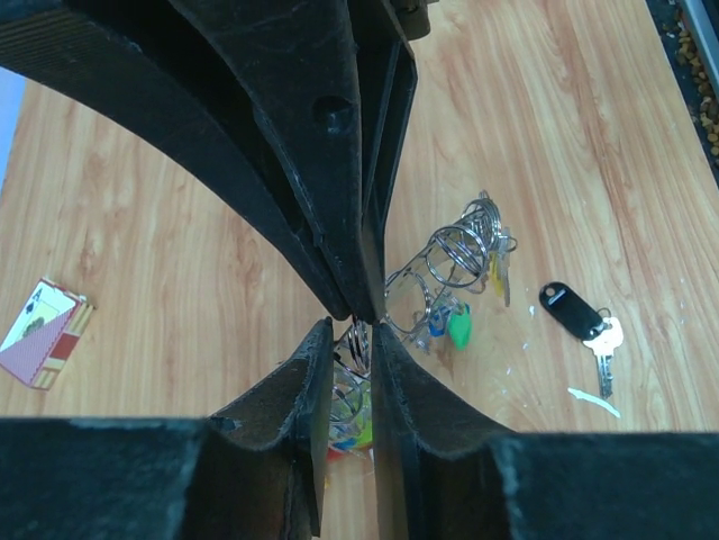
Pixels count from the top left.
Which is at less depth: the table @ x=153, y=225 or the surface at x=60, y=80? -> the surface at x=60, y=80
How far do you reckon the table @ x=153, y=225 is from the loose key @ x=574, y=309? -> 39.2 cm
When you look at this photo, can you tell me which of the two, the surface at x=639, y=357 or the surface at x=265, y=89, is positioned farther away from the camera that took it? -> the surface at x=639, y=357
